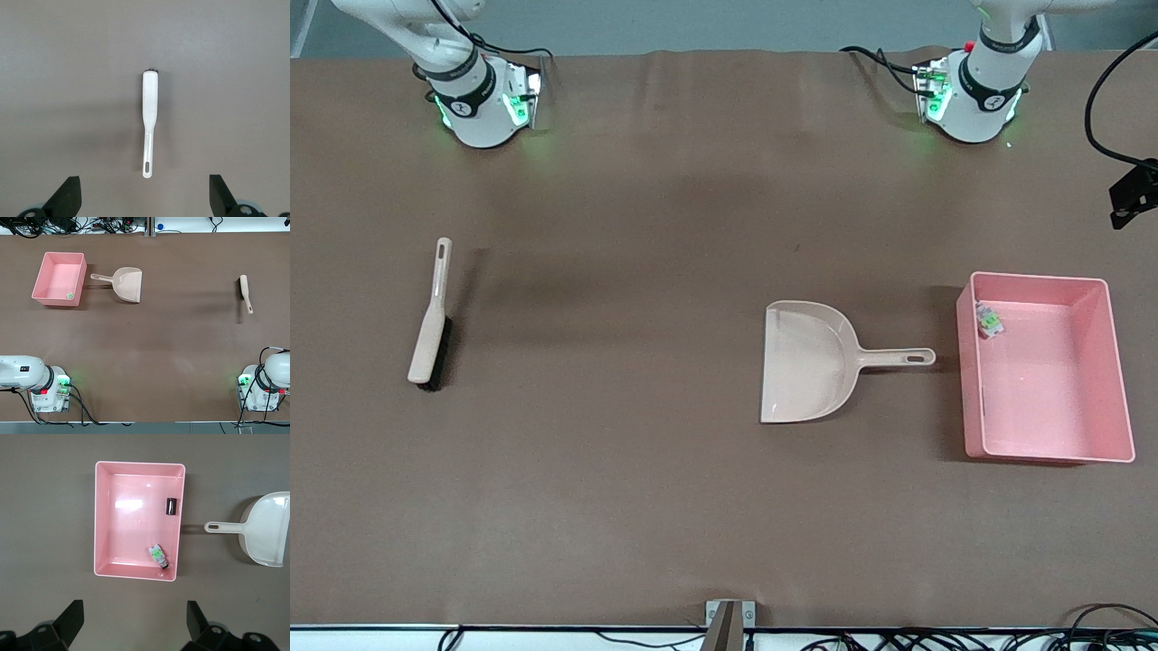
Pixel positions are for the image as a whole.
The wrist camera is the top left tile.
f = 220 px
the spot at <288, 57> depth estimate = 0.570 m
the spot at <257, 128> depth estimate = 0.616 m
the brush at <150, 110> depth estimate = 0.588 m
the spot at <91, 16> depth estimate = 0.586 m
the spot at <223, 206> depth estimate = 0.114 m
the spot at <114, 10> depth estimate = 0.580 m
